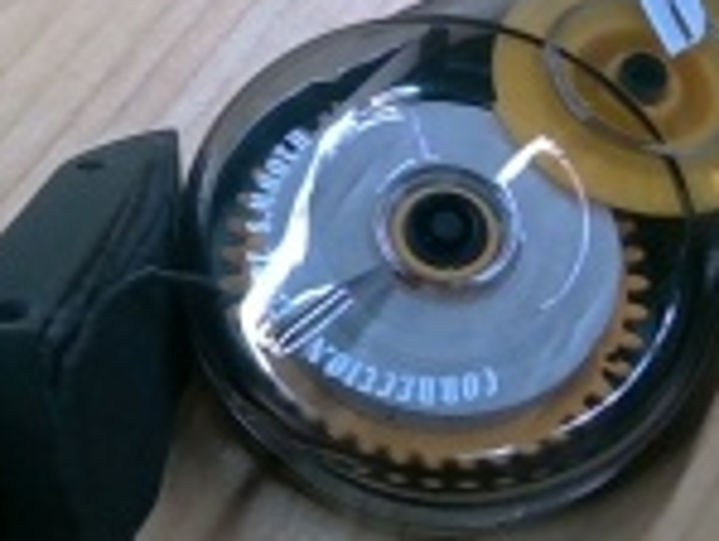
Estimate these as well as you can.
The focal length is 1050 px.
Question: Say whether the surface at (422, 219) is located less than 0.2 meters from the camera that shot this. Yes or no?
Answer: yes

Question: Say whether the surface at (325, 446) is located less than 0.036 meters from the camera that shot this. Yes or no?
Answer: no

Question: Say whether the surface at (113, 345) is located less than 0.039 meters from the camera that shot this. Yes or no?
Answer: no

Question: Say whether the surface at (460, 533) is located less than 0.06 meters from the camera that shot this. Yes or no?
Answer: no

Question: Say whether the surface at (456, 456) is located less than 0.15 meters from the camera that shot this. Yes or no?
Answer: yes

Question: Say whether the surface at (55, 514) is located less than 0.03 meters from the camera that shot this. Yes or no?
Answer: no

